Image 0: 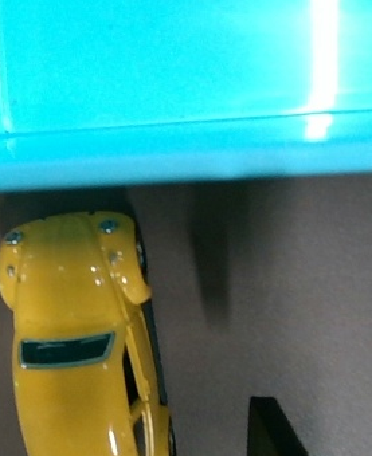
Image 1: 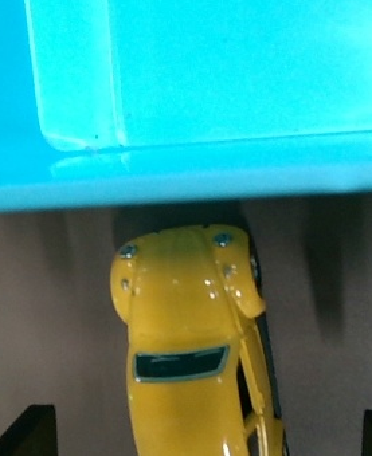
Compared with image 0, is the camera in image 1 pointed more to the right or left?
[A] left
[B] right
A
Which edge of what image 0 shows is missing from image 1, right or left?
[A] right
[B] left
A
